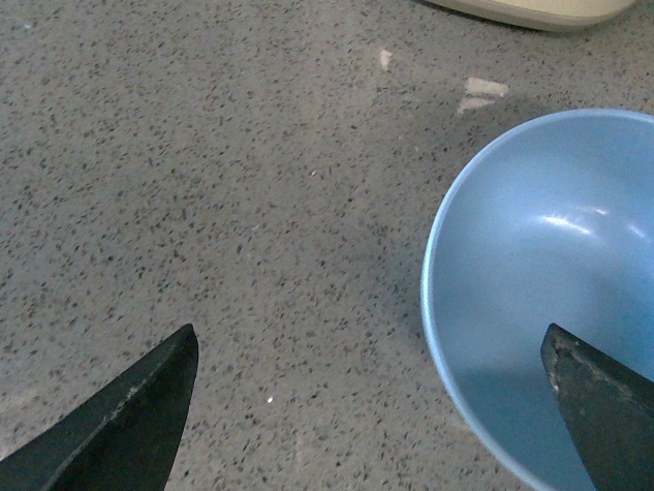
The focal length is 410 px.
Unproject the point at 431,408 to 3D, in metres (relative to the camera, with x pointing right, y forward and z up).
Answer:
(0.044, 0.172, -0.069)

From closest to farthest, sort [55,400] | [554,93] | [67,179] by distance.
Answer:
1. [55,400]
2. [67,179]
3. [554,93]

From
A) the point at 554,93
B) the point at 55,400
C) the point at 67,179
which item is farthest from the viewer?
the point at 554,93

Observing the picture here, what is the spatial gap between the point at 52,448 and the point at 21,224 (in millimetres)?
163

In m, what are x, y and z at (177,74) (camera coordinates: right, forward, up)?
(-0.075, 0.208, 0.086)

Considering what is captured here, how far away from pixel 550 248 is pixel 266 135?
14.3 centimetres

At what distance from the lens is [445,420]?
0.560ft

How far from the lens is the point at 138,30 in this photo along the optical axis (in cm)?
21.4

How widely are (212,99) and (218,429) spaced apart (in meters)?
0.153

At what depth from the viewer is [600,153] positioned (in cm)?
16.1

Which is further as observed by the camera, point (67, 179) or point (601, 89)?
point (601, 89)

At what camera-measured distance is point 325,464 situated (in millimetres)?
165

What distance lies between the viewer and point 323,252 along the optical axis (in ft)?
0.613

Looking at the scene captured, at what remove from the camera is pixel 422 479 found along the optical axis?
0.542 feet

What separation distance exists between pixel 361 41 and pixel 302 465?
0.204 meters

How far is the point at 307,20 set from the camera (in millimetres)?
219

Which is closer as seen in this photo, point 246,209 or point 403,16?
point 246,209

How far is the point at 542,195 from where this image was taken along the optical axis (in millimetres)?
178

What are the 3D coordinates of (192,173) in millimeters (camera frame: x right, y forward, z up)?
(-63, 195, 34)

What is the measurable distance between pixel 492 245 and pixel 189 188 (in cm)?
14.0

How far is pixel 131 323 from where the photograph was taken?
17.7 cm

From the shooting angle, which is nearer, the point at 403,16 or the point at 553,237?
the point at 553,237

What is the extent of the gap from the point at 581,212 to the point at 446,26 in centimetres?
12.0
